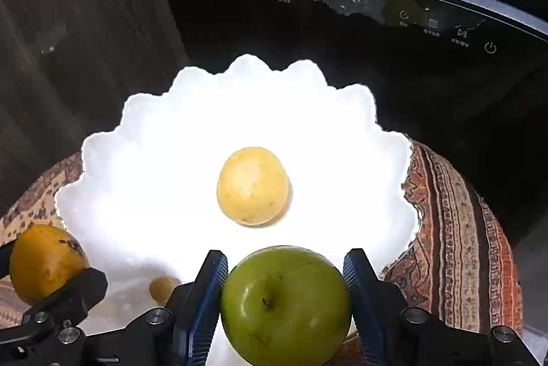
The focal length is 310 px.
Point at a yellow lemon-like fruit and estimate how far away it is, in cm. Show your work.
Pixel: (254, 184)
Edge pixels: (252, 147), (252, 225)
Span in pixels = 225 - 147 = 78 px
Actual span ≈ 5.9 cm
Distance = focal length * actual span / span in pixels = 310 * 5.9 / 78 = 23.4 cm
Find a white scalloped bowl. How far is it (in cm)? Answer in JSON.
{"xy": [145, 215], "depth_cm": 26.2}
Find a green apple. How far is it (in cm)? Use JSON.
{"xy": [284, 308], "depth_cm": 8.6}
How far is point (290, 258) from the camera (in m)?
0.10
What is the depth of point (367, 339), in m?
0.08
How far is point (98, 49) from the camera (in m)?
0.39
